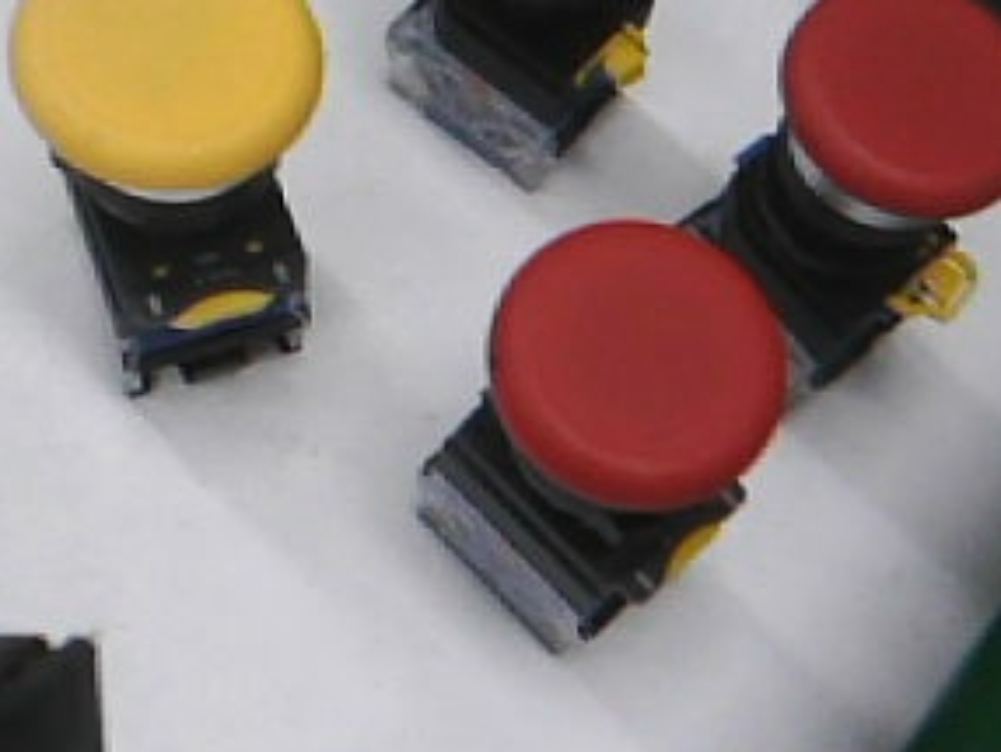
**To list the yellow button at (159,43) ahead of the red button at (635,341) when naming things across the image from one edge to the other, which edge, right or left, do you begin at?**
left

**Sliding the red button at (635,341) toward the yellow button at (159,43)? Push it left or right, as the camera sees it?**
left

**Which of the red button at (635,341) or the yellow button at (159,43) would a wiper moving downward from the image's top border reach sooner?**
the yellow button

